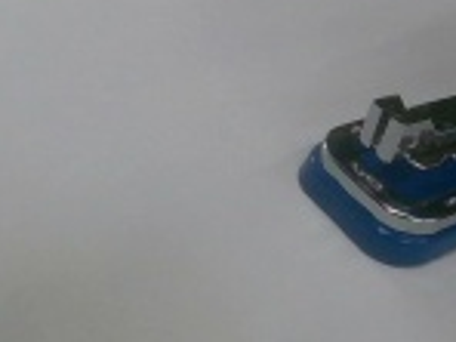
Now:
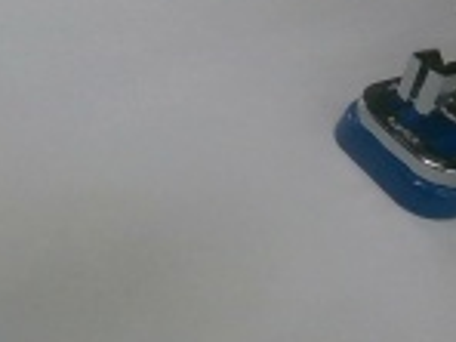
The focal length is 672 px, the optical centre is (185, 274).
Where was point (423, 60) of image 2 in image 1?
[384, 107]
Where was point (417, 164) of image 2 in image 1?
[380, 211]
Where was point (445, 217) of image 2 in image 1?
[410, 264]
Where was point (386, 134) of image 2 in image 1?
[349, 180]
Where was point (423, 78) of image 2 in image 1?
[384, 126]
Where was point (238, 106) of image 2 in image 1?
[201, 150]
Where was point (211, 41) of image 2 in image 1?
[173, 81]
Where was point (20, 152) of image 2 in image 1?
out of view
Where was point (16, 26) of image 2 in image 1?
out of view
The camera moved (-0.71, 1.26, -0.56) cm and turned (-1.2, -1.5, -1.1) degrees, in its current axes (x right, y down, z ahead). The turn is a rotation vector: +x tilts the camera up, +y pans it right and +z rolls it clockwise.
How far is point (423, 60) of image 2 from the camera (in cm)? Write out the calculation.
Match in image 1: (384, 107)
Lens distortion: small
Without the rotation = (384, 107) rotated by (1.2, 1.5, 1.1) degrees = (408, 95)
Parallax in y = 95 - 60 = 35 px
Pixels from centre = 95 - 274 = -179 px
Depth = (focal length * move down - pixels from centre * move ahead) / parallax = (672 * 1.26 - (-179) * (-0.56)) / 35 = (846.72 - 100.24) / 35 = 746.48 / 35 = 21.3 cm
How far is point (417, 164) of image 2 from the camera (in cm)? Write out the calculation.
Match in image 1: (380, 211)
Lens distortion: small
Without the rotation = (380, 211) rotated by (1.2, 1.5, 1.1) degrees = (401, 200)
Parallax in y = 200 - 164 = 36 px
Pixels from centre = 200 - 274 = -74 px
Depth = (focal length * move down - pixels from centre * move ahead) / parallax = (672 * 1.26 - (-74) * (-0.56)) / 36 = (846.72 - 41.44) / 36 = 805.28 / 36 = 22.4 cm
